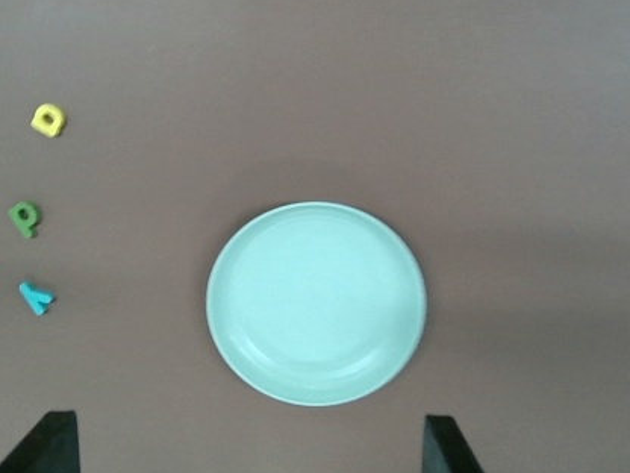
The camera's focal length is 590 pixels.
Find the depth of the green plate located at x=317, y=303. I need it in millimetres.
It's roughly 561mm from the lens.
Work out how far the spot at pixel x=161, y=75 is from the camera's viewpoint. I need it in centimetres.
51.3cm.
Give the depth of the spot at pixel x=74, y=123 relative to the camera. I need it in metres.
It's roughly 0.524m from the lens.
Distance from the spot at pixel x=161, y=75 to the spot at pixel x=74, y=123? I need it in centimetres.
Best guess: 9.3cm.
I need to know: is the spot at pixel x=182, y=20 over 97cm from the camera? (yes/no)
No.
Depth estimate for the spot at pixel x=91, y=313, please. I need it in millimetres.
572mm.
